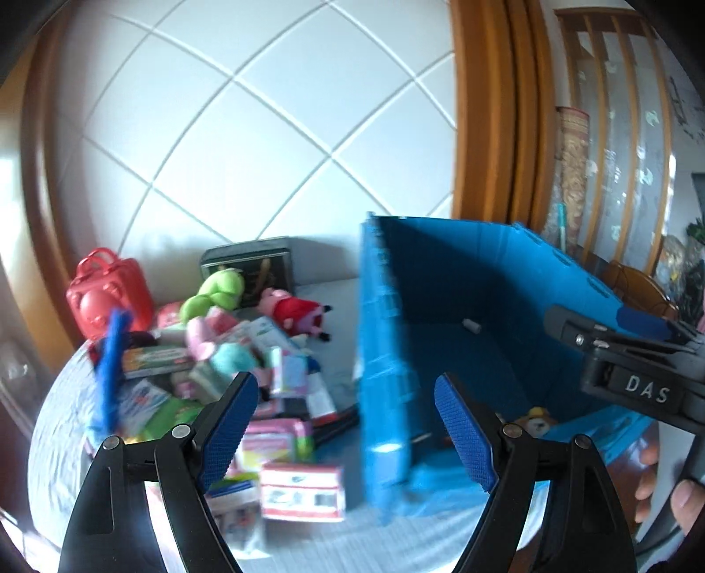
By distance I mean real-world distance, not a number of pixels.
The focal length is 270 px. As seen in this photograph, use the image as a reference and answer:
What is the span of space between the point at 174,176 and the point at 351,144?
1.889 feet

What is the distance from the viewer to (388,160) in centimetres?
81.6

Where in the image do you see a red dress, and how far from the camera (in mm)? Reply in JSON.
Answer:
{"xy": [293, 310], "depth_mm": 666}

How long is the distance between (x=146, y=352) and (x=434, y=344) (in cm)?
66.1

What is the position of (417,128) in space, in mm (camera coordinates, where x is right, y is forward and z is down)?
(238, 773, -593)

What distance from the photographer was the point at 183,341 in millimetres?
532

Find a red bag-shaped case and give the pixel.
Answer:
[110, 293]

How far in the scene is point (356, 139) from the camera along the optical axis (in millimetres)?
758

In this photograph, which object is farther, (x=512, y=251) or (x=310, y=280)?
(x=310, y=280)

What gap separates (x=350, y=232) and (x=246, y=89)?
601mm

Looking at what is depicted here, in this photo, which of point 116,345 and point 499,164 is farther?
point 499,164

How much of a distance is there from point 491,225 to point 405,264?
0.816 ft

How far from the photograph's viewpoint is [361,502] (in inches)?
13.41

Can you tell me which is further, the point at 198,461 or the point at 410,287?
the point at 410,287

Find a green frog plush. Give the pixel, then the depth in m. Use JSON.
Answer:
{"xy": [216, 293], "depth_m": 0.627}

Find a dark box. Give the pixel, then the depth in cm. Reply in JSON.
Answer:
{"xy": [250, 267], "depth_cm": 74.5}

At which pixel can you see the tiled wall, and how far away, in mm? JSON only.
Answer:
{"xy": [247, 145], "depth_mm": 685}

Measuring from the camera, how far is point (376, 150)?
0.791 m

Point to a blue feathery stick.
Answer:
(110, 370)

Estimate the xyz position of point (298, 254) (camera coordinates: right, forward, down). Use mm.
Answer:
(-166, 911, -162)

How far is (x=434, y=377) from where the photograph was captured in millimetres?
562

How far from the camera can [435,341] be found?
66.6cm

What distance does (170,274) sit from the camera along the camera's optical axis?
811 millimetres
